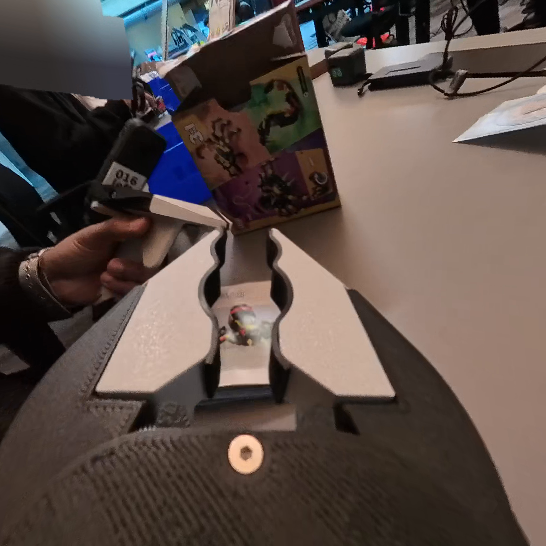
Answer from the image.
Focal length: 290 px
In this picture, how far from the camera is the point at (x=62, y=459)? Roughly is fine. The point at (x=62, y=459) lies at roughly 5 centimetres from the camera.
Find the distance between the point at (x=173, y=355) and the point at (x=536, y=420). Roughly is fine. The distance from the point at (x=173, y=355) to the point at (x=536, y=420) is 19 centimetres.
how far away is the point at (x=536, y=420) from the camera in this shot
Roughly is fine. The point at (x=536, y=420) appears at a camera distance of 17 centimetres.
Is the point at (x=370, y=248) more distant from the camera than 70 centimetres? No.
Is the distance from the camera to the point at (x=173, y=355) smaller than the distance from the camera to the point at (x=12, y=240)? Yes.
What distance is the point at (x=400, y=282) from the camera at? Roughly is fine. The point at (x=400, y=282) lies at roughly 25 centimetres from the camera.
